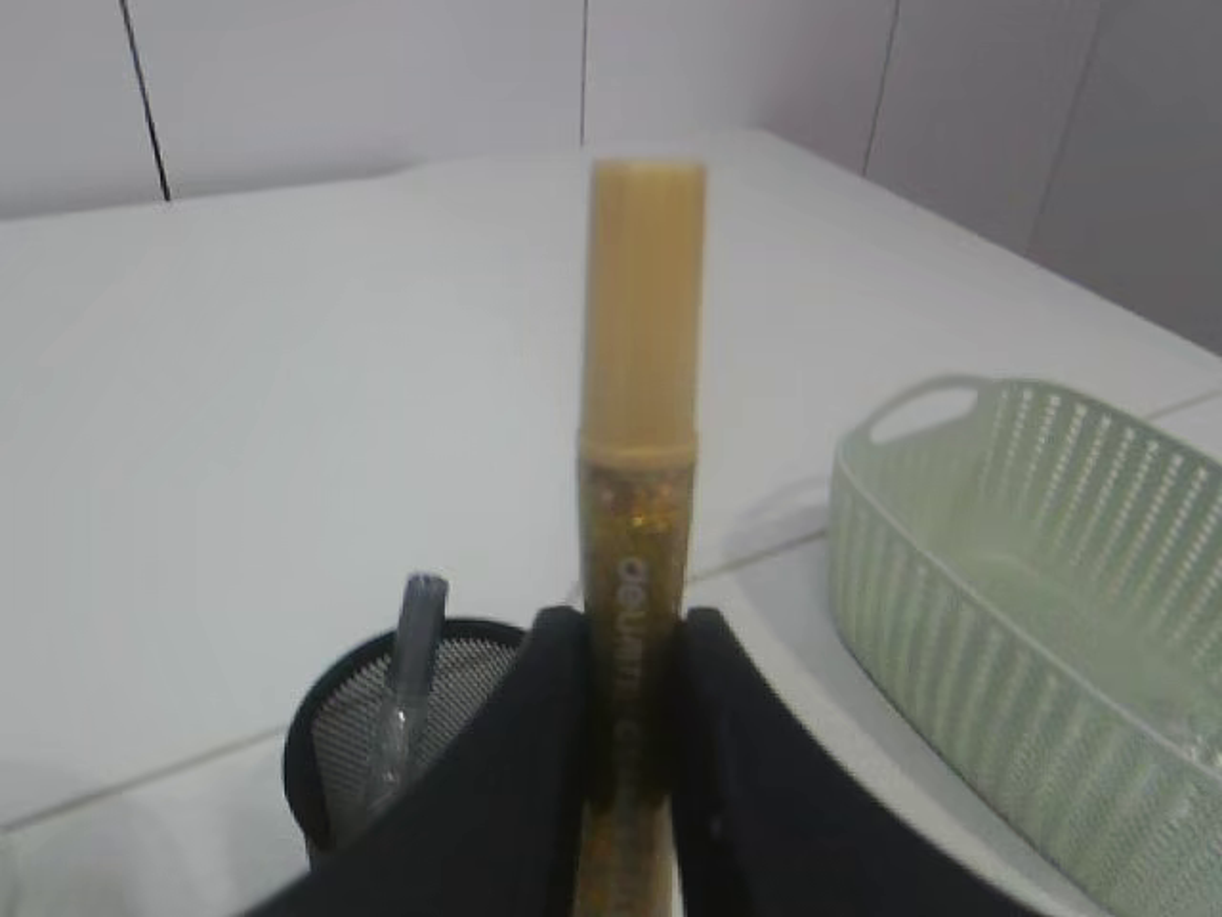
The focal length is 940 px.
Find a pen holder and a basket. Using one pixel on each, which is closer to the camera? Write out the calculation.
Pen holder: pixel (354, 734), depth ~ 27.2 cm
Basket: pixel (1041, 575), depth ~ 46.3 cm
Depths: 27.2 < 46.3
Answer: pen holder
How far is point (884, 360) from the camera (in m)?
0.648
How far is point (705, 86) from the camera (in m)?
1.016
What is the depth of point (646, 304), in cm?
9.7
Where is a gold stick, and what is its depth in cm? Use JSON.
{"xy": [640, 402], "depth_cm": 10.0}
